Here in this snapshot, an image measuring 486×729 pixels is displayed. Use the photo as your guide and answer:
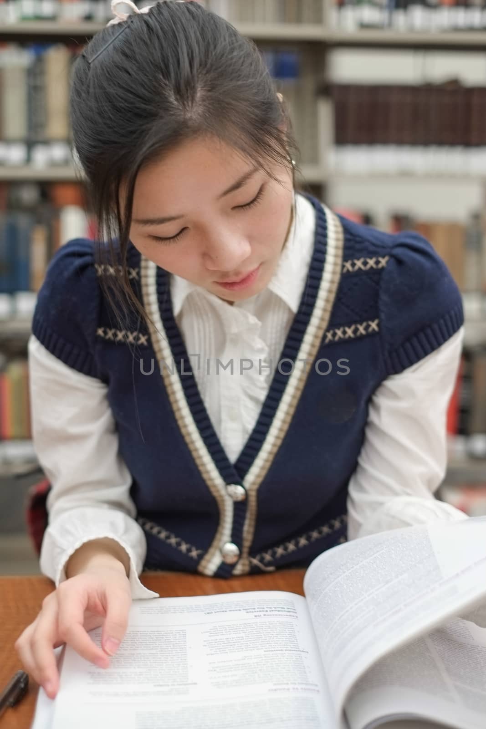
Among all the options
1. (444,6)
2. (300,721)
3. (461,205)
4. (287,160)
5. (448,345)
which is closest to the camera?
(300,721)

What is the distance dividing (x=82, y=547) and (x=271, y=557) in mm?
239

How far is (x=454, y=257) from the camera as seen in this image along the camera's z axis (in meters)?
1.96

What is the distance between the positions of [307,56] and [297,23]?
16 centimetres

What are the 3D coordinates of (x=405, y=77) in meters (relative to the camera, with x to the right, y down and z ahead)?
(0.56, -1.00, 2.43)

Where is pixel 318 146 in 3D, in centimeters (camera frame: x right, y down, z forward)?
(21, -61, 195)

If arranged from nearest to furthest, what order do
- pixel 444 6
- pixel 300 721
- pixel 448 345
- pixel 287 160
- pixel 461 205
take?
1. pixel 300 721
2. pixel 287 160
3. pixel 448 345
4. pixel 444 6
5. pixel 461 205

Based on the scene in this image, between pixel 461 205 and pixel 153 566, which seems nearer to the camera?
pixel 153 566

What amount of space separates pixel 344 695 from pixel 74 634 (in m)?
0.22

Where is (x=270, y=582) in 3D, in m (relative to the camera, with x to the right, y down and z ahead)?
(0.03, 0.23, 0.73)

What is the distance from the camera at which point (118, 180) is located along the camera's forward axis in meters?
0.61

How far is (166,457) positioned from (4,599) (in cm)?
23

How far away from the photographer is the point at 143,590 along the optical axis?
26.3 inches

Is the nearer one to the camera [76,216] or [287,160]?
[287,160]

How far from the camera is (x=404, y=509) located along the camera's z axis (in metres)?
0.75

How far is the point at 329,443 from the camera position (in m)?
0.81

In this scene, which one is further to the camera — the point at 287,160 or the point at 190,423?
the point at 190,423

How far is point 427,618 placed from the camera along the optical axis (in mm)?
473

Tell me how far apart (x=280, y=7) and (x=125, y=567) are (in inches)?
65.7

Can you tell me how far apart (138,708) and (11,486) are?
1778mm

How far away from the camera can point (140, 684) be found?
533 mm

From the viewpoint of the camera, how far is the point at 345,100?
188cm

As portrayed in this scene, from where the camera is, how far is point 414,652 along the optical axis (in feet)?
1.81
